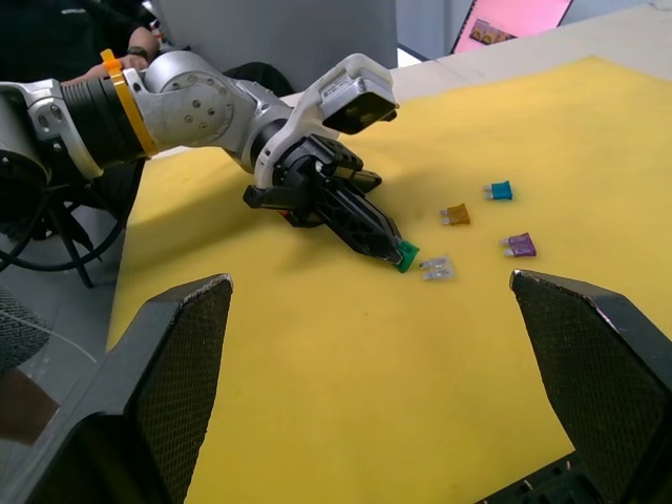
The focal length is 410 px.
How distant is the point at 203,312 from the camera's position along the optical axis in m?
0.082

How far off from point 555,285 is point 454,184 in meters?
0.259

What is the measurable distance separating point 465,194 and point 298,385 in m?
0.198

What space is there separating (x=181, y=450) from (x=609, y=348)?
0.075 meters

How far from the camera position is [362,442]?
0.603 ft

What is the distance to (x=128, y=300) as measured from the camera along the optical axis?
27.6 cm

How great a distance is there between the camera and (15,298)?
21.14 inches

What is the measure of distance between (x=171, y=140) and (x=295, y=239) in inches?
4.59

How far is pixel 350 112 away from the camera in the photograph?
0.280 m

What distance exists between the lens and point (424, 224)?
0.974 feet

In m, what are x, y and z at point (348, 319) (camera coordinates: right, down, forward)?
(0.006, 0.042, 0.238)

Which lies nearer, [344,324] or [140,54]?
[344,324]

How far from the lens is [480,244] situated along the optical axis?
276 millimetres

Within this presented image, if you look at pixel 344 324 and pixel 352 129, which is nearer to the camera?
pixel 344 324

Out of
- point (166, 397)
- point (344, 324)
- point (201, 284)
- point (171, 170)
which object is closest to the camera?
point (166, 397)

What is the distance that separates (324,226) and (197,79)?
0.138 m

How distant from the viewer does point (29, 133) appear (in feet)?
0.869

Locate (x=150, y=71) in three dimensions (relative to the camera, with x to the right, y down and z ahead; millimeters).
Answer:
(-133, -125, 290)

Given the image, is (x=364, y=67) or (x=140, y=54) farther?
(x=140, y=54)

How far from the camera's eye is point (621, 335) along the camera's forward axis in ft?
0.216

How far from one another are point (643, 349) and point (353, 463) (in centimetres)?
14.4

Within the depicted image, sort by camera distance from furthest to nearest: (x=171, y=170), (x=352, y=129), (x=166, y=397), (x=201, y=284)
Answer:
(x=171, y=170) > (x=352, y=129) > (x=201, y=284) > (x=166, y=397)

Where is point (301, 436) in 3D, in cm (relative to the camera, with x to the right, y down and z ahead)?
(-1.6, 8.7, 18.9)
